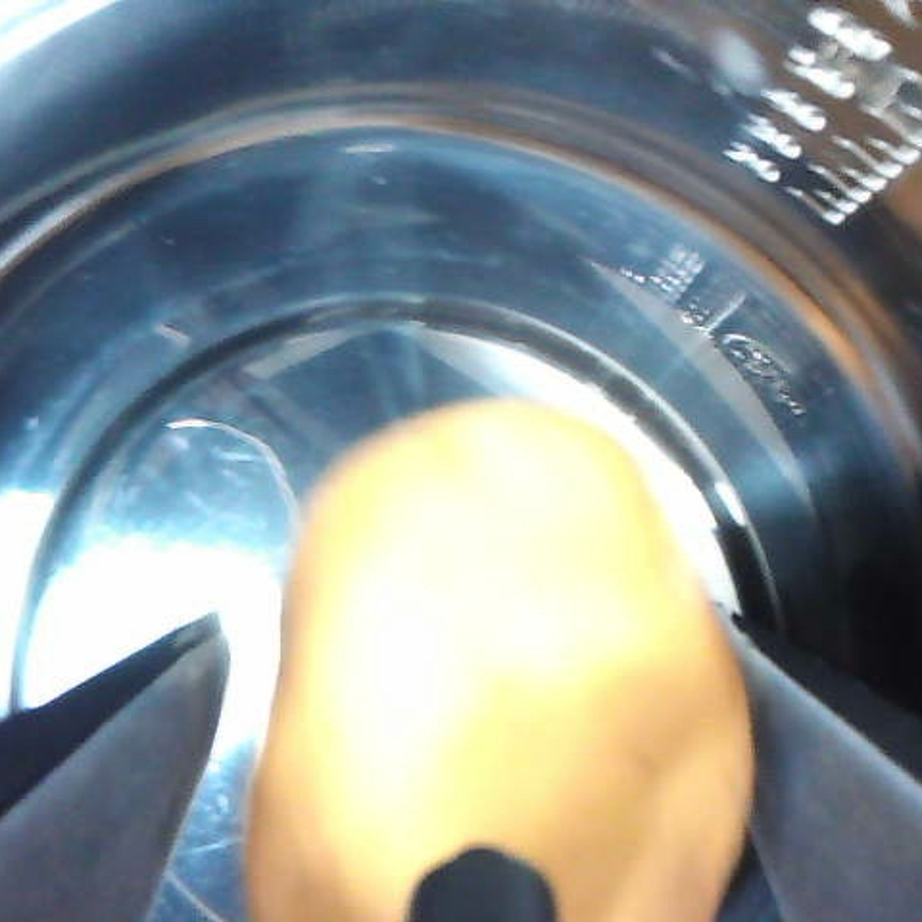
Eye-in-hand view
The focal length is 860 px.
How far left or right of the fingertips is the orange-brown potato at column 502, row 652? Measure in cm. Right 0.3 cm.
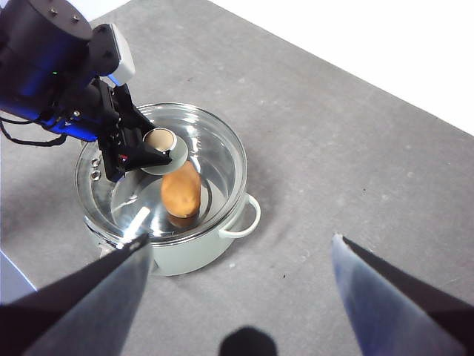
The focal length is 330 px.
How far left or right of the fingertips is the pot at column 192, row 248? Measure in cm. Left 6.7 cm.
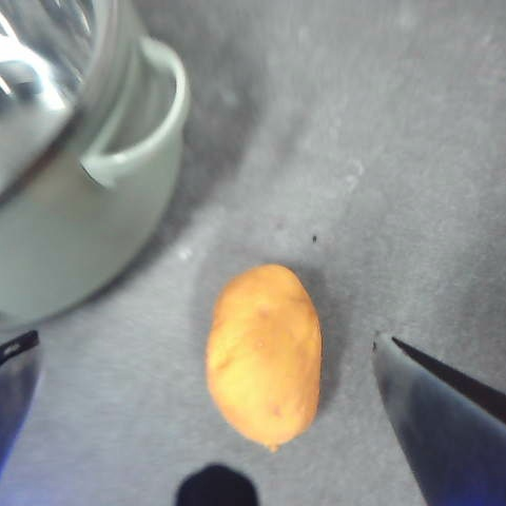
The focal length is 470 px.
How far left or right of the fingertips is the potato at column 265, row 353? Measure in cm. Right 2.8 cm.
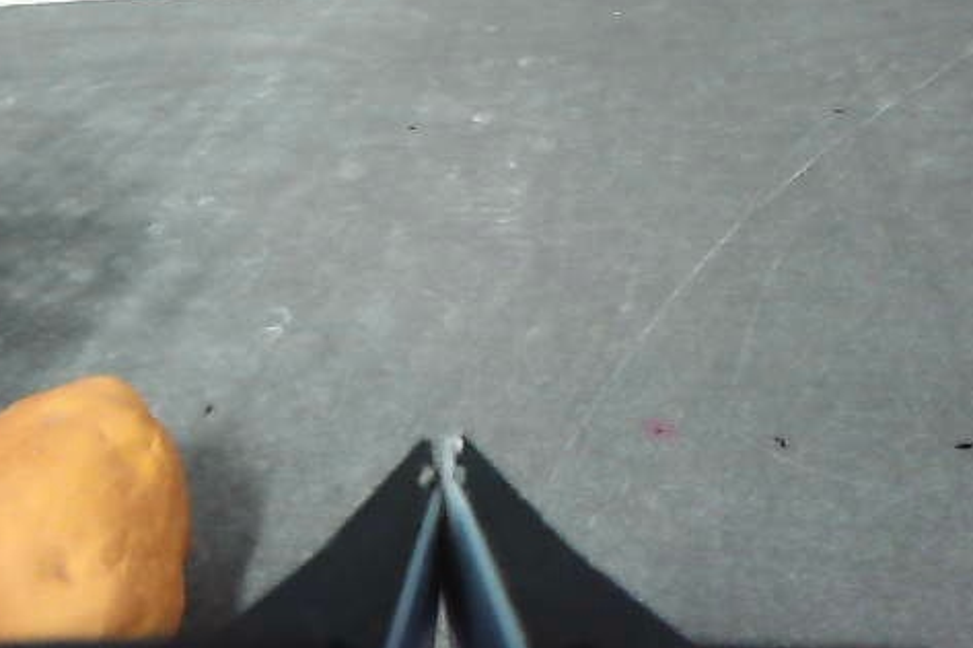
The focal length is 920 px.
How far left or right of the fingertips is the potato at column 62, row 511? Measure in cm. Left 9.2 cm.
